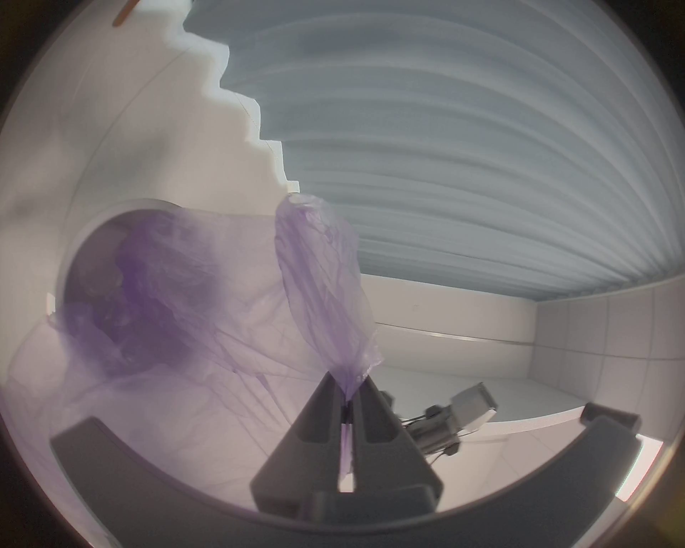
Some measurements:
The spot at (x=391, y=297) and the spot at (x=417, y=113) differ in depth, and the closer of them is the spot at (x=417, y=113).
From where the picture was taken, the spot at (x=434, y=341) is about 211.5 cm away.
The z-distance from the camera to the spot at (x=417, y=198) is 73.1 cm.
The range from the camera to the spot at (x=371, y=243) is 128.2 cm.
